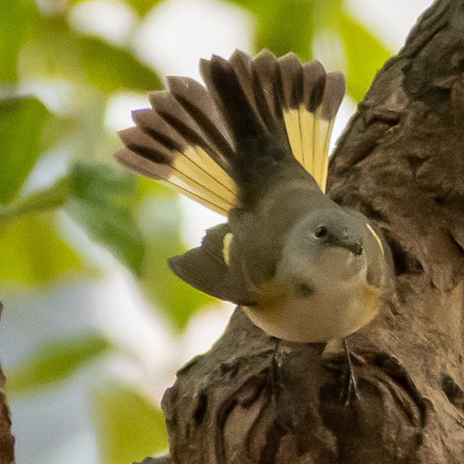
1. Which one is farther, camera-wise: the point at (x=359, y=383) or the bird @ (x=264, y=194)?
bird @ (x=264, y=194)
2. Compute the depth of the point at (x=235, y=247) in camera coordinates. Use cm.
34.5
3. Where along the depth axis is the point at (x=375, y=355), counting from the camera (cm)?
31.4
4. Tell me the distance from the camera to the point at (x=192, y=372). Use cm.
31.9
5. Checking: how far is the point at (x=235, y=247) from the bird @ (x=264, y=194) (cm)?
2.5
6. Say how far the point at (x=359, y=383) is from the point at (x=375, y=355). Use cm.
1.5
